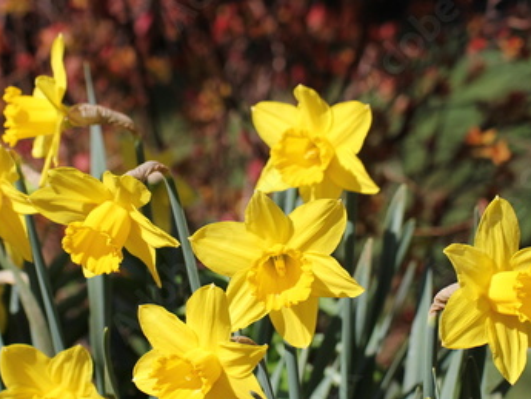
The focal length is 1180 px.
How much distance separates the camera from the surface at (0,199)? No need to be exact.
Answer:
I'd estimate 0.59 meters.
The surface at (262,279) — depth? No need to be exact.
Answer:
The camera is 0.54 meters from the surface at (262,279).
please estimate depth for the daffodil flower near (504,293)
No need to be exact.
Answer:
I'd say 0.53 meters.
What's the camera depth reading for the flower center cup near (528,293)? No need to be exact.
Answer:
Close to 0.54 meters.
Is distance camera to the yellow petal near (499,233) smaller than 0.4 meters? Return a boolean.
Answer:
false
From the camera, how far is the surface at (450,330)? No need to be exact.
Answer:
The camera is 0.53 meters from the surface at (450,330).
